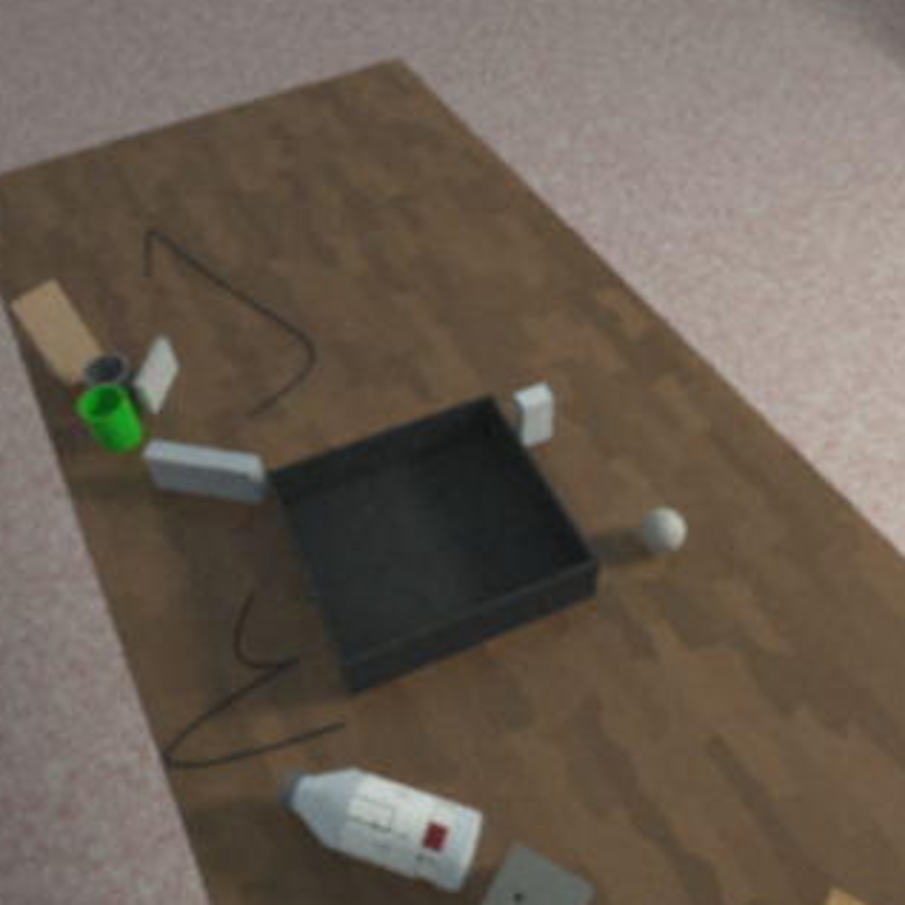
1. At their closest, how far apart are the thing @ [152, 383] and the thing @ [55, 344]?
7.5cm
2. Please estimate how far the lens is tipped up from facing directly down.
40 degrees
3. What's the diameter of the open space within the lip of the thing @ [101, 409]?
4.2cm
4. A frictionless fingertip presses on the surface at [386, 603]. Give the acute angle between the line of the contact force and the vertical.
0 degrees
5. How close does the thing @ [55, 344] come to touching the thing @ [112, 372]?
3.8cm
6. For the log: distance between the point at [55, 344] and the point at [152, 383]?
12.6cm
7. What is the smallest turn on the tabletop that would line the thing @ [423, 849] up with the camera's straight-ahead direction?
66 degrees
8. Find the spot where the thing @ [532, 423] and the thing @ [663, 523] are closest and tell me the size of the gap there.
14.9cm
